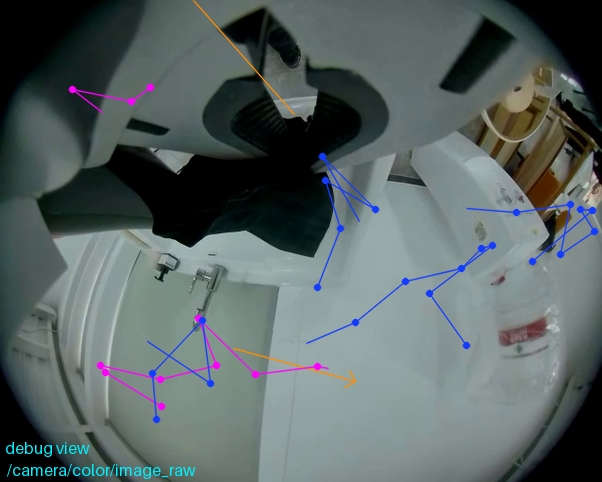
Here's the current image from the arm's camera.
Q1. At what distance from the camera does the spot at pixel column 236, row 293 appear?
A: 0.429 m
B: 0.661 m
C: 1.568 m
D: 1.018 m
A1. B

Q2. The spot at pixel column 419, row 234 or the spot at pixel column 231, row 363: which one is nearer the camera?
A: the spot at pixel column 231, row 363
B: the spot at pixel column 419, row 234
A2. A

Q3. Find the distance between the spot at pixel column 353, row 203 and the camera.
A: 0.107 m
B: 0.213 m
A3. B

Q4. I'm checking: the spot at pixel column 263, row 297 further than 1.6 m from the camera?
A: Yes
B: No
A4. B

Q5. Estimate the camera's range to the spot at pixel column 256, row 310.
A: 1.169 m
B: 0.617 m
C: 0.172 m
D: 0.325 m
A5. B

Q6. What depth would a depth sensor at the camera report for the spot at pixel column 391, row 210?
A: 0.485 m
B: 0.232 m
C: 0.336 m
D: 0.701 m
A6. D

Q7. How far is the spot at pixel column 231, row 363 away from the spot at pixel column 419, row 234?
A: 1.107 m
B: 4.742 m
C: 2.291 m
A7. A

